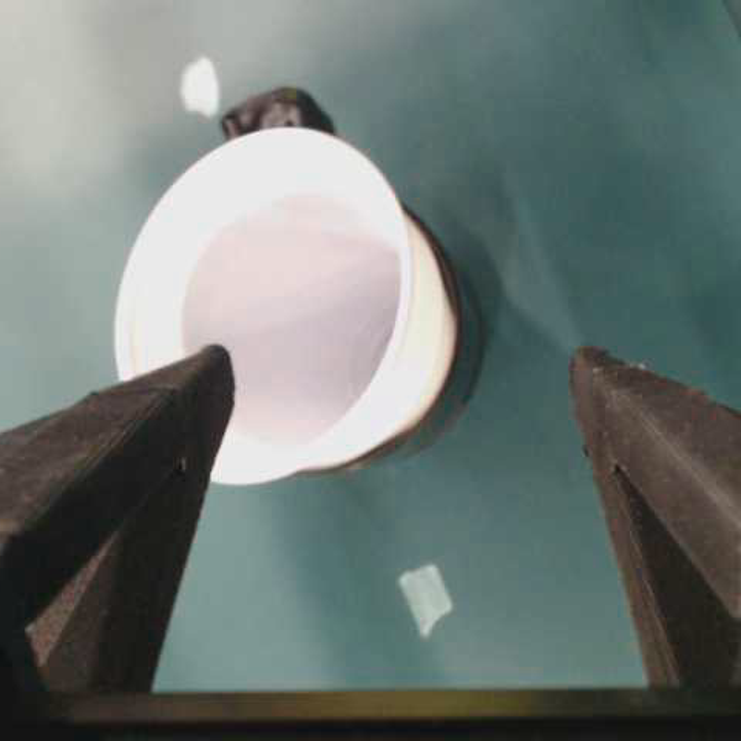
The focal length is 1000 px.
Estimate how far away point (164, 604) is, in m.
0.132
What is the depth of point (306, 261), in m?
0.264
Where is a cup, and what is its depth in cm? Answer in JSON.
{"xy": [289, 301], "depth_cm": 26.8}
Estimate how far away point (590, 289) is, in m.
0.299
